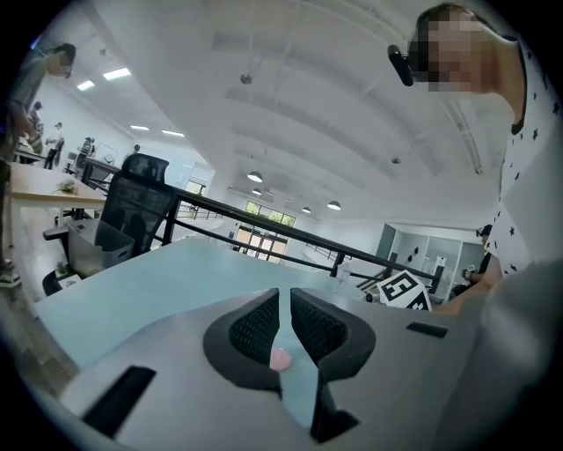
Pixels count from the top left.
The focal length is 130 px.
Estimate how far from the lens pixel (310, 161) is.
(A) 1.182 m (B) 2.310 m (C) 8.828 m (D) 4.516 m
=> (D) 4.516 m
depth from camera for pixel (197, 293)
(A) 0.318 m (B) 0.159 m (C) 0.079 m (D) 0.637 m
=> (A) 0.318 m
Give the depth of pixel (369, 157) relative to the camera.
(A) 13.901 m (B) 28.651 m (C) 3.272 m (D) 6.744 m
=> (C) 3.272 m
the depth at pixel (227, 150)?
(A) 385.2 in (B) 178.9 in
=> (B) 178.9 in
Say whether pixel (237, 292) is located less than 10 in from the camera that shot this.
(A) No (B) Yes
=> (A) No
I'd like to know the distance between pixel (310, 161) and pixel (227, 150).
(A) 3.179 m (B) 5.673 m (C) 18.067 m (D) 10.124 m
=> (A) 3.179 m
